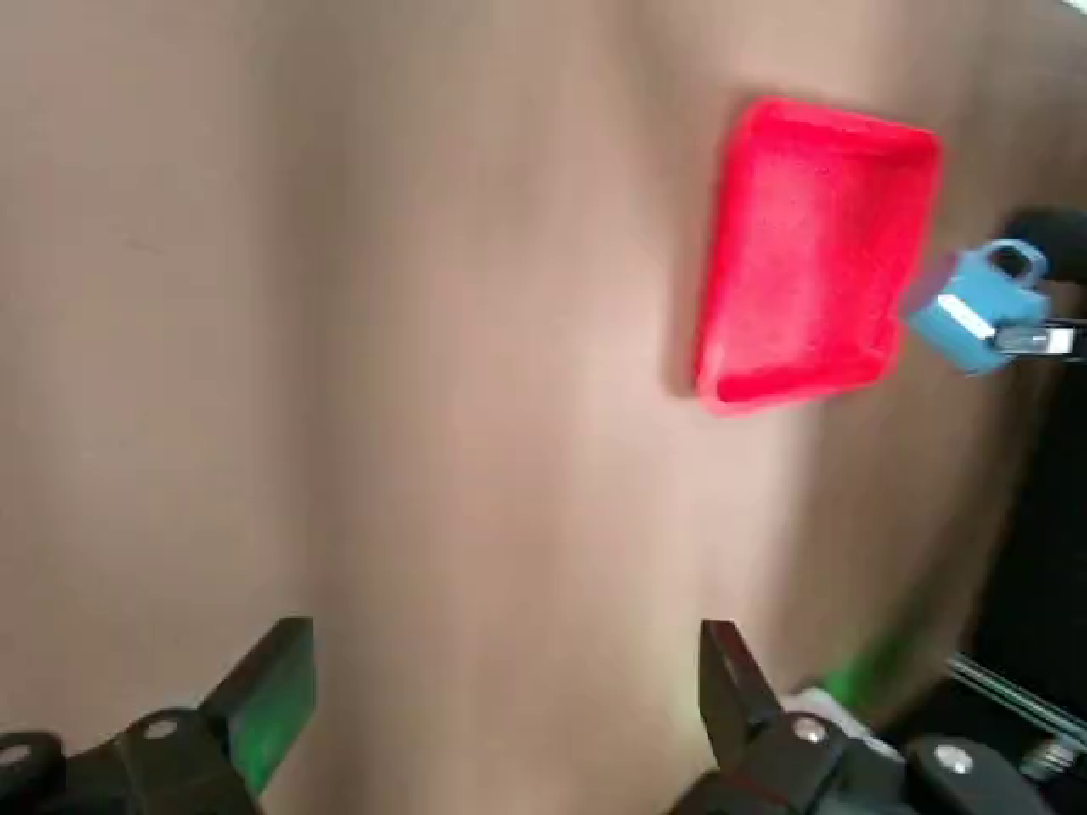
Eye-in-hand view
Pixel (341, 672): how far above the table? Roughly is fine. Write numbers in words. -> Zero centimetres
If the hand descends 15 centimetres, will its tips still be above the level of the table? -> Yes
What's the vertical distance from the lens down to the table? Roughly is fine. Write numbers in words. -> Thirty-eight centimetres
